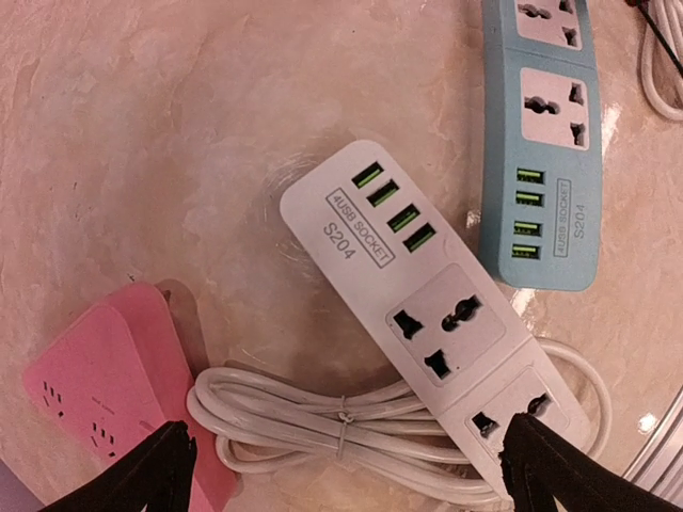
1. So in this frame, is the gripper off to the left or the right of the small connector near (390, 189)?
Left.
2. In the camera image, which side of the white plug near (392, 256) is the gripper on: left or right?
Left.
